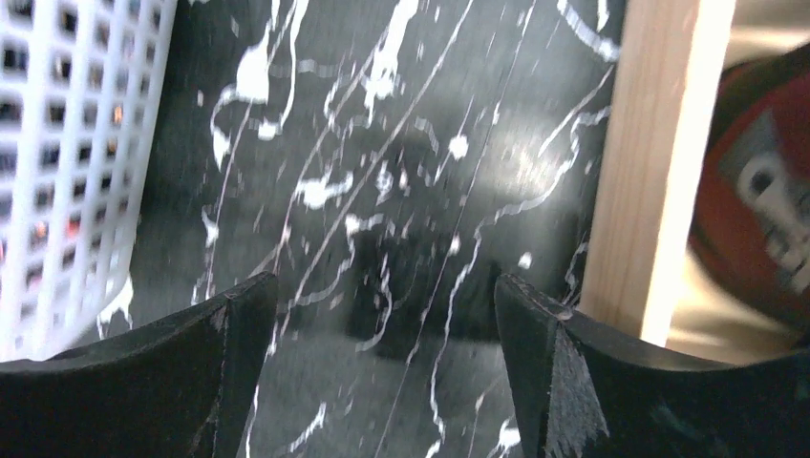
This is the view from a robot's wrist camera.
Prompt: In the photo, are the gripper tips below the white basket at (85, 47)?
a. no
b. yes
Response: b

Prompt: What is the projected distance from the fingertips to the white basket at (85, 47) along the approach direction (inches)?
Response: 0.7 inches

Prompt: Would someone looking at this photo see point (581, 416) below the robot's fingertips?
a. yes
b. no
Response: a

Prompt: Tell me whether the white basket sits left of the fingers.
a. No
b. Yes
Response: b

